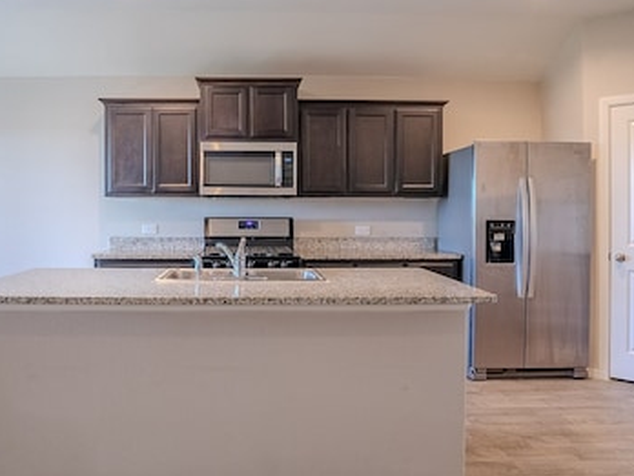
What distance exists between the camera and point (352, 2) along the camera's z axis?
383 cm

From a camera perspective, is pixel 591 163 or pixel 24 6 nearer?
pixel 24 6

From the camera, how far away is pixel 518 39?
15.1 ft

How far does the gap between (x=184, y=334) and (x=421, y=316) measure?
103cm

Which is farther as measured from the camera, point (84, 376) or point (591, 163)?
point (591, 163)

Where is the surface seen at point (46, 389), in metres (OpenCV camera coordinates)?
(-1.17, 0.65, 2.17)

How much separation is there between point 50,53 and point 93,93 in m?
0.49

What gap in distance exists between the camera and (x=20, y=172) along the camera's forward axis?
443cm

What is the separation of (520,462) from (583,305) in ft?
6.31

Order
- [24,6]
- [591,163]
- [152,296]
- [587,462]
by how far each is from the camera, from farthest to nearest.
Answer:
[591,163] > [24,6] > [587,462] > [152,296]

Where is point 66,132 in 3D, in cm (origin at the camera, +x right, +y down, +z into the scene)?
(-226, -95, 450)

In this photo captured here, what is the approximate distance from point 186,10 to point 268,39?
2.38ft

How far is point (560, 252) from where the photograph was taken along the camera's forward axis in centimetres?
432

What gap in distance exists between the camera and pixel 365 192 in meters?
4.65

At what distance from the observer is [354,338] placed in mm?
2367

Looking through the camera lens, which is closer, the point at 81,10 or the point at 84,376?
the point at 84,376

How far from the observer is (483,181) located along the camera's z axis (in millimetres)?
4240

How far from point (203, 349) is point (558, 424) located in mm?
2289

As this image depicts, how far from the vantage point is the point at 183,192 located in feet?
14.3

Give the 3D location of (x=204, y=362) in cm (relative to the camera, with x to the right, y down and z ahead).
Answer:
(-50, 54, 228)

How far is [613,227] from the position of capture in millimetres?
4386

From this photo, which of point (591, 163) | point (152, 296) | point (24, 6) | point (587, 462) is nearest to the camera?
point (152, 296)

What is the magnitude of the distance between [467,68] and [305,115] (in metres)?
1.52
